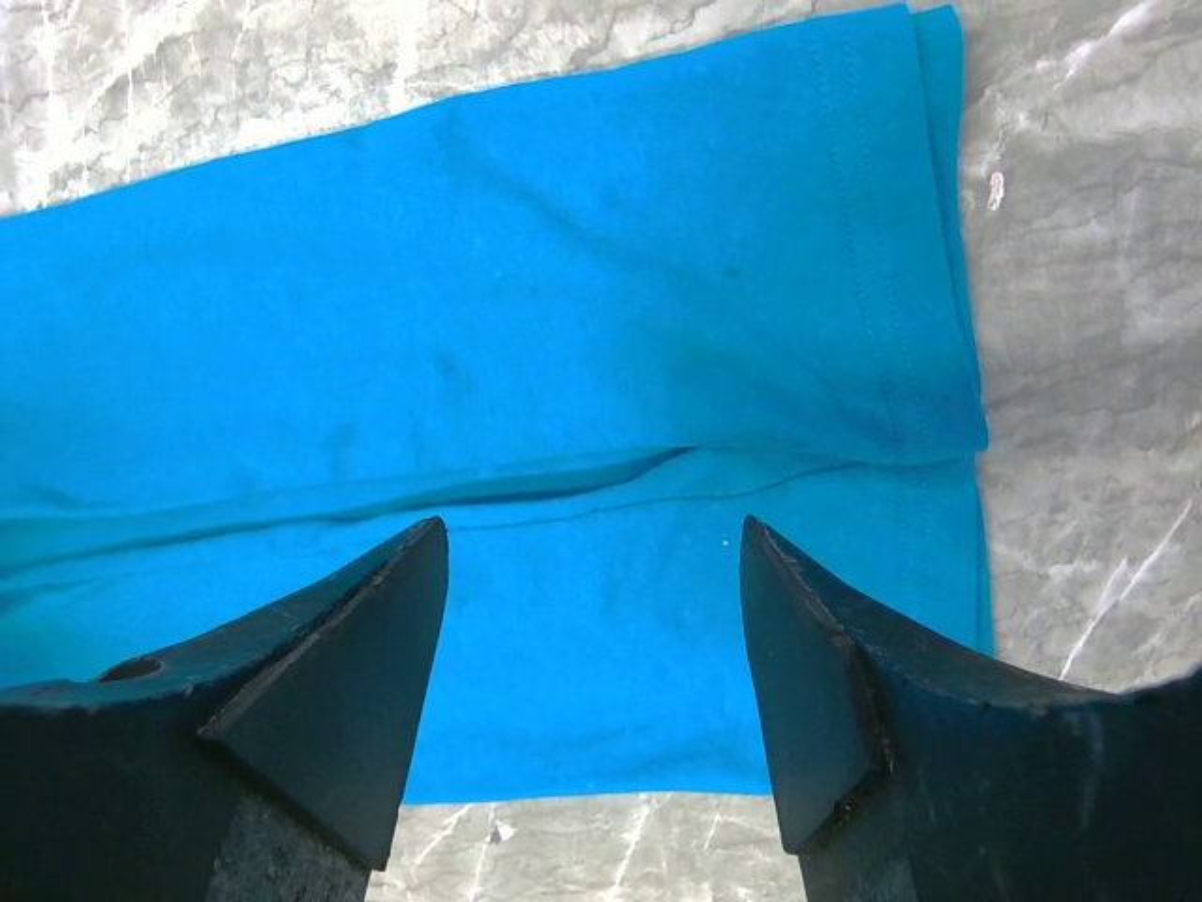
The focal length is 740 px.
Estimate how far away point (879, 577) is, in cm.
21.5
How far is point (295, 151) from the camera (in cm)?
20.5
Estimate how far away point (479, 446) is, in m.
0.223
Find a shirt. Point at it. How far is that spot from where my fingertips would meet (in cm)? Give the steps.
Where the fingertips would meet: at (589, 539), depth ≈ 14.9 cm
Shirt: at (618, 359), depth ≈ 20.8 cm
Forward = object depth - fingertip depth = 20.8 - 14.9 = 5.9 cm
Right of the fingertips ≈ 0.6 cm
Down from the fingertips ≈ -4.3 cm
Total distance = √(forward² + right² + down²) = √(5.9² + 0.6² + (-4.3)²) = 7.3 cm
